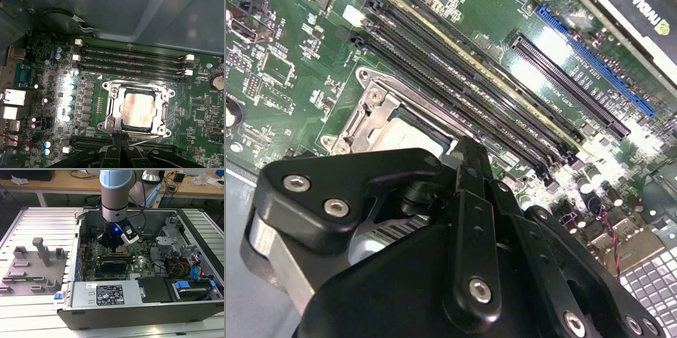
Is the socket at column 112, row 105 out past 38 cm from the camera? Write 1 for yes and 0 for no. 0
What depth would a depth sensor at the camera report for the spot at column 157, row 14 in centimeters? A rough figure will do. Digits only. 13
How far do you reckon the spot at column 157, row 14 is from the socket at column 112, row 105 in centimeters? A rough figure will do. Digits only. 12
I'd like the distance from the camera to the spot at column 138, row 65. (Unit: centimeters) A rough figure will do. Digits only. 19
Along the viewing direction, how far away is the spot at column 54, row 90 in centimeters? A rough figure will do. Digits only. 19
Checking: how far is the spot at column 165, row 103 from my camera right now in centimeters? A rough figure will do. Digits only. 19
